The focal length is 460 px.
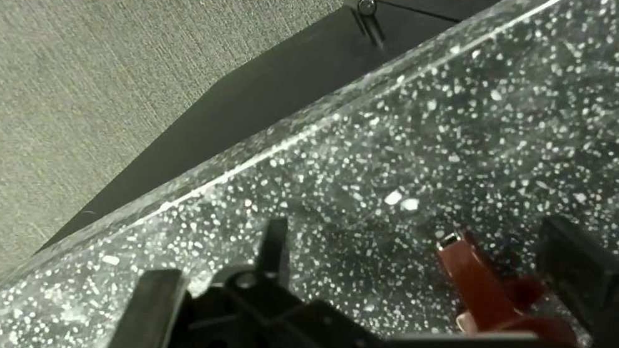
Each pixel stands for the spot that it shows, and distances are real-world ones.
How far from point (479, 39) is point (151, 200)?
0.445 ft

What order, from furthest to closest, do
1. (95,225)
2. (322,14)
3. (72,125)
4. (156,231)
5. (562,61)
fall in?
(72,125) → (322,14) → (95,225) → (156,231) → (562,61)

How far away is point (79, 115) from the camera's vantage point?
1001 millimetres

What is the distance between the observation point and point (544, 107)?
153mm

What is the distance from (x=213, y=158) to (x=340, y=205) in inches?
2.23

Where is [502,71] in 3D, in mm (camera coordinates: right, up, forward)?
(64, 34, 150)

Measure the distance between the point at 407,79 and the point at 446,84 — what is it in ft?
0.043

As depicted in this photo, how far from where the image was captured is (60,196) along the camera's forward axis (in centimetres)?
107.9

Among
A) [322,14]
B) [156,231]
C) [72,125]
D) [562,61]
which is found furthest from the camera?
[72,125]

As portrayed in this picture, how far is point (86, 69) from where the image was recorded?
96.1 centimetres

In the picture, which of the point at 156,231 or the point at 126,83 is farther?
the point at 126,83

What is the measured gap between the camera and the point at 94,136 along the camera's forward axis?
101.6cm

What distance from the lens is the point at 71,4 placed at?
0.913 meters

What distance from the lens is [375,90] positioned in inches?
6.23

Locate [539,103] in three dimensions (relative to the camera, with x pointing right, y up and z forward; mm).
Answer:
(78, 24, 153)

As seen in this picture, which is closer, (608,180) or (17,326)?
(608,180)

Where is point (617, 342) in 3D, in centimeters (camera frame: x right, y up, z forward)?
(5.6, -3.1, 8.0)

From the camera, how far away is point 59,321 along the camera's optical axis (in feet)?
0.636

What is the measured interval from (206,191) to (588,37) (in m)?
0.138

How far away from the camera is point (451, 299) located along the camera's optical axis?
7.20 inches

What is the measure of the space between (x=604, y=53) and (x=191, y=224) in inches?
6.07

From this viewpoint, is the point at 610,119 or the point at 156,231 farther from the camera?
the point at 156,231

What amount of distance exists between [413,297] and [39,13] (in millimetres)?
998
